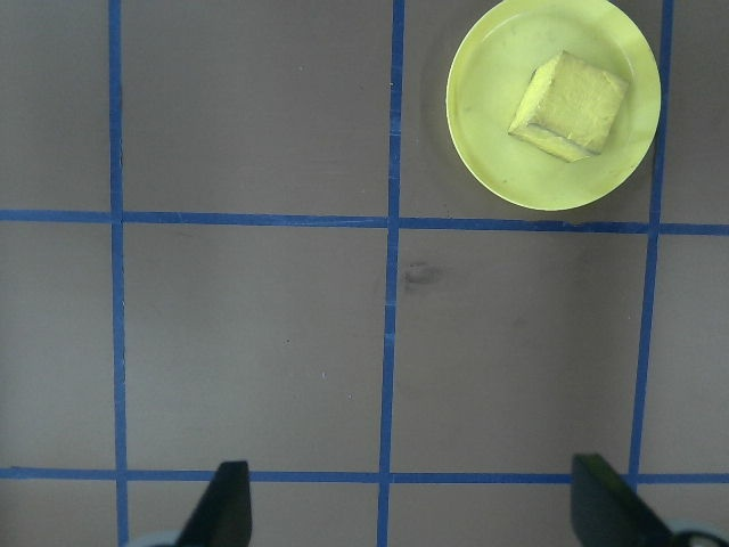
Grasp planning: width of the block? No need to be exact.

7 centimetres

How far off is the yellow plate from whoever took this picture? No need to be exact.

45 centimetres

